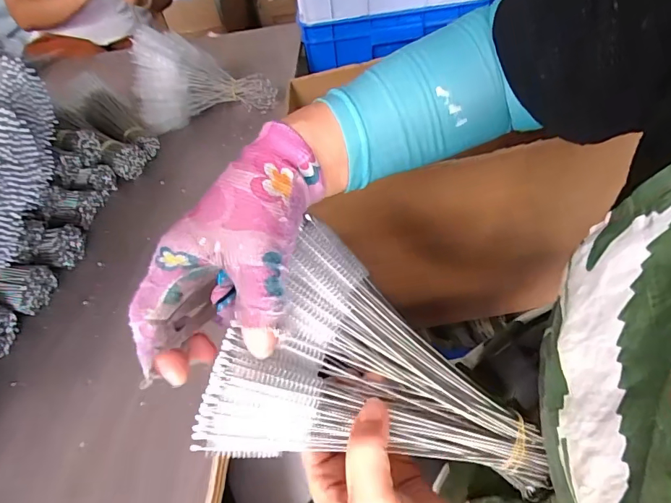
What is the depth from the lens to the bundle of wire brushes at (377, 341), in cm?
27.6
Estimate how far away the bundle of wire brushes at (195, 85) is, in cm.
70.5
